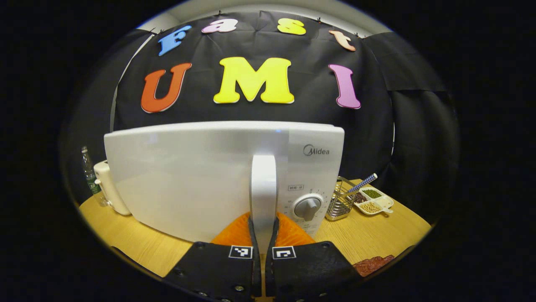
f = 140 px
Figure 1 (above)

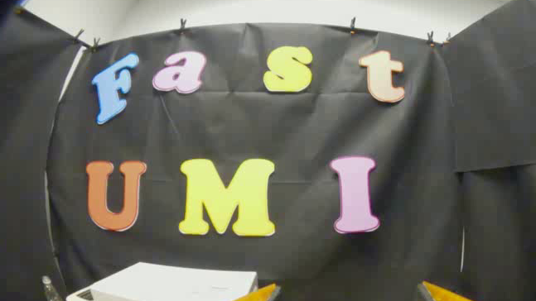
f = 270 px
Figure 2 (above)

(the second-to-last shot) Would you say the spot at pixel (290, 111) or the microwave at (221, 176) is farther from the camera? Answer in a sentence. Depth comparison of the spot at pixel (290, 111) and the microwave at (221, 176): the farther is the spot at pixel (290, 111).
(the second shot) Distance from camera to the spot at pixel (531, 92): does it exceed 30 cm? yes
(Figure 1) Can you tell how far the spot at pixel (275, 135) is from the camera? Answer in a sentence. The distance from the camera to the spot at pixel (275, 135) is 13.5 cm.
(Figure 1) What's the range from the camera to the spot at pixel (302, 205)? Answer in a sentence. The camera sees the spot at pixel (302, 205) at a depth of 15.5 cm.
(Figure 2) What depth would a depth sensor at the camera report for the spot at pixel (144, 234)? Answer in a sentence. Seen from the camera, the spot at pixel (144, 234) lies at a depth of 92.3 cm.
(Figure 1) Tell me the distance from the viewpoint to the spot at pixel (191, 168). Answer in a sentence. The spot at pixel (191, 168) has a depth from the camera of 13.3 cm.
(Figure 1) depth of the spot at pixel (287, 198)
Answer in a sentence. The photo places the spot at pixel (287, 198) at a depth of 15.3 cm.
